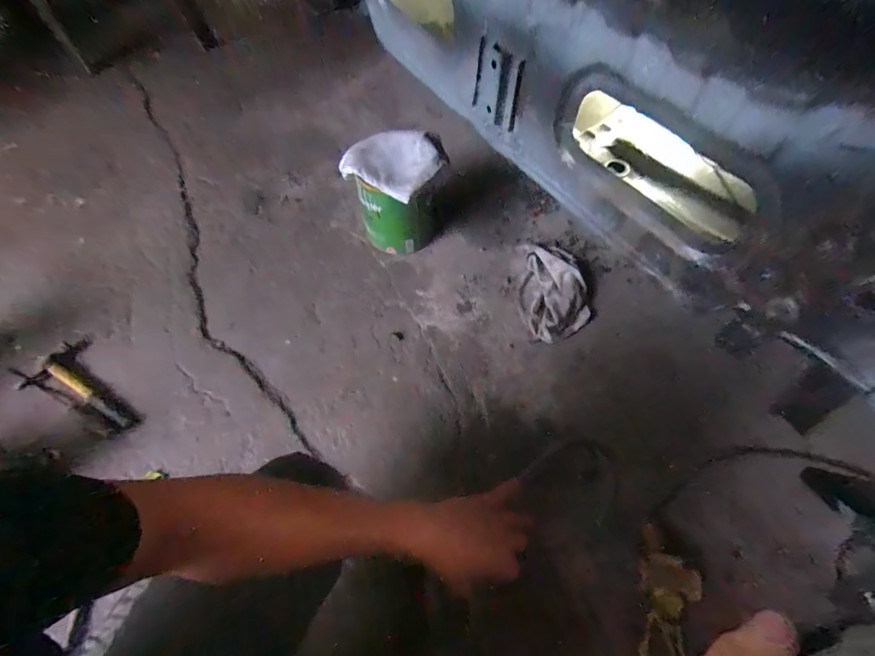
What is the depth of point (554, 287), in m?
0.788
